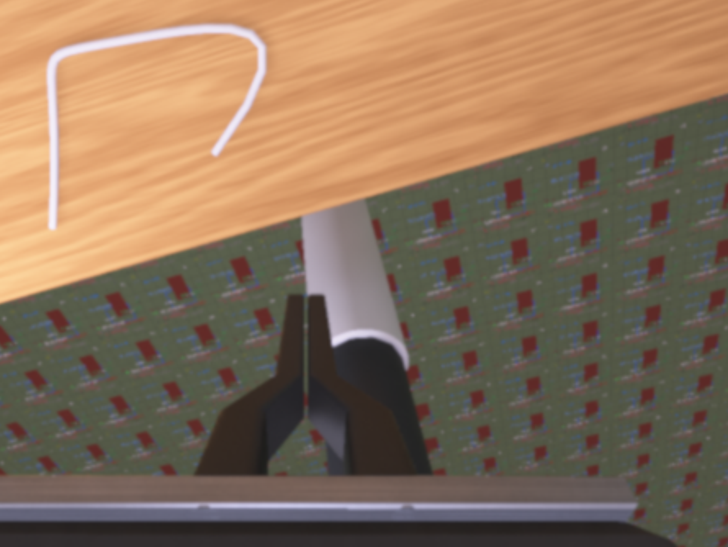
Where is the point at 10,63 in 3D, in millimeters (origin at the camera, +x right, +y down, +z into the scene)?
(-236, -141, 356)

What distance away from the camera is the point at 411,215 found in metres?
1.53

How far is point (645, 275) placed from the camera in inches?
69.15

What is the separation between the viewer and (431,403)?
1974 millimetres

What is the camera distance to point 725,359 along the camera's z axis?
2.01 metres

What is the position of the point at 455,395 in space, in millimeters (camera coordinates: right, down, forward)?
(305, 412, 1964)

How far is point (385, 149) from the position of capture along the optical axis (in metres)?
0.43

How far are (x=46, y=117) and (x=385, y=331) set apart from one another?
323 mm

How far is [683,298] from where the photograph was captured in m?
1.83

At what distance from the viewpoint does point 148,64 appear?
37.0 centimetres

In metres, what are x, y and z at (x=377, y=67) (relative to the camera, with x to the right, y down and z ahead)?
(0.008, -0.143, 0.394)

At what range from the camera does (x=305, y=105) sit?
15.82 inches

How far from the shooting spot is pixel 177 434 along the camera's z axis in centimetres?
191.7
